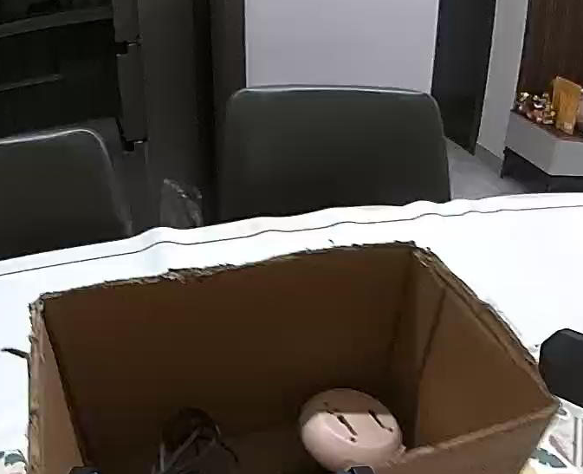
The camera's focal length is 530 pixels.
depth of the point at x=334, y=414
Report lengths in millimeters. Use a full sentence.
The distance between the lens and the point at x=334, y=414 is 325 millimeters.
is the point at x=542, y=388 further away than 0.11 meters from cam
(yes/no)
yes
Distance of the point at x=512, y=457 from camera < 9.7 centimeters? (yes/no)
no
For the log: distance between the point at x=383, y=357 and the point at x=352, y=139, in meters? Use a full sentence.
From the point at x=383, y=357 to the point at x=352, y=139 it is 0.538 meters.
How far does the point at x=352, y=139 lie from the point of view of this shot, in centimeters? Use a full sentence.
From the lens, the point at x=352, y=139 is about 84.8 centimeters away.
